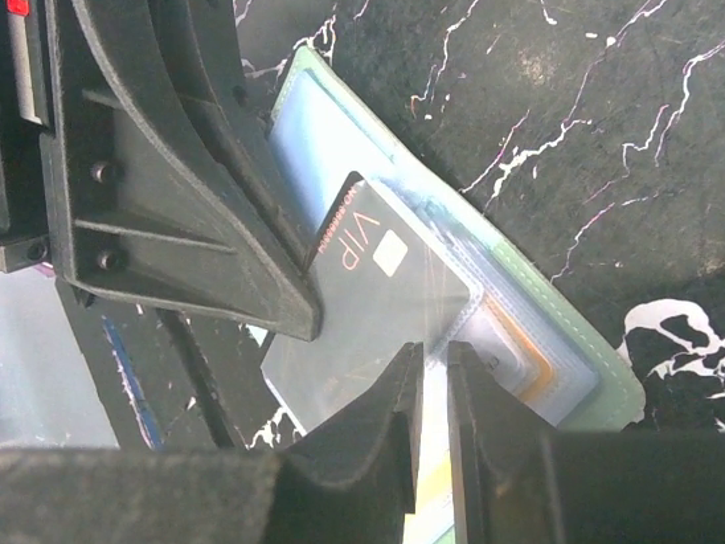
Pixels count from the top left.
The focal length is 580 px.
Q1. So how far away from us is pixel <590, 154> in this picture?
A1. 136 millimeters.

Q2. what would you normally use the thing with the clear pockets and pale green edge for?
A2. holding cards

Q3. What's the distance to the dark grey credit card at pixel <377, 254> from the camera position?
A3. 167 millimeters.

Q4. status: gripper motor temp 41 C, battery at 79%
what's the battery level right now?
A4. 79%

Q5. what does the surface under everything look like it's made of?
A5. It looks like black marble or a marble-look laminate with white veins.

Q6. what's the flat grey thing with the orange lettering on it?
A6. a VIP card

Q7. How far is pixel <62, 97> from me, looking through this camera?
A7. 169 millimeters.

